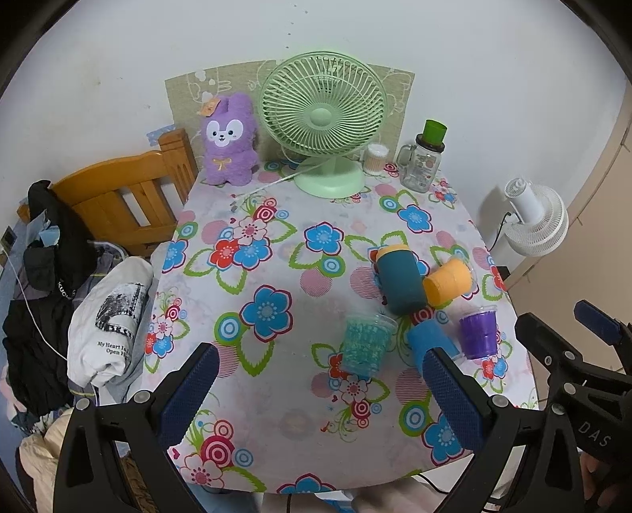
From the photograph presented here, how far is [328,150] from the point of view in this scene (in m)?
0.424

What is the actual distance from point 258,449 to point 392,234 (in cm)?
45.5

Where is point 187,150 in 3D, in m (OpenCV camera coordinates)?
(-0.334, -0.283, 0.538)

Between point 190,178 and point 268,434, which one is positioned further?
point 190,178

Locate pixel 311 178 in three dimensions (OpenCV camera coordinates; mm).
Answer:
(-12, -184, 557)

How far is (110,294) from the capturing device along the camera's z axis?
0.475 metres

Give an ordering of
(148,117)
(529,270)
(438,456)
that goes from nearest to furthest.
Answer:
(438,456)
(148,117)
(529,270)

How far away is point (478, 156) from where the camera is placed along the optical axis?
25.17 inches

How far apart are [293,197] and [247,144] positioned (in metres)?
0.169

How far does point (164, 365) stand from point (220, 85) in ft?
1.955

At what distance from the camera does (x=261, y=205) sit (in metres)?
0.524

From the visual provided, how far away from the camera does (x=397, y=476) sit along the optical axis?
0.226 m

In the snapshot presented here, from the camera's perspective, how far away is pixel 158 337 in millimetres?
338

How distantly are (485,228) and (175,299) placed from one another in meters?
1.196

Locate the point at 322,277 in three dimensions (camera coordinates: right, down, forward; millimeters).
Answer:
(11, 36, 422)

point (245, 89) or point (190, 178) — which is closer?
point (245, 89)

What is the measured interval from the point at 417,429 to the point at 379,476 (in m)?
0.090

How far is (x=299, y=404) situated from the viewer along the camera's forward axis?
0.971 ft

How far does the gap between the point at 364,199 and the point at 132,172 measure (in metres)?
0.646

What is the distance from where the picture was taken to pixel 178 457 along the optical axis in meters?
0.224

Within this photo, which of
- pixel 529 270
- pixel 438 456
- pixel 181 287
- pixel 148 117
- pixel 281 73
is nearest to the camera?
pixel 438 456

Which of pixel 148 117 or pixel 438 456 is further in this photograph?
pixel 148 117

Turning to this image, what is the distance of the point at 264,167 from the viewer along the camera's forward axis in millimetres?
619
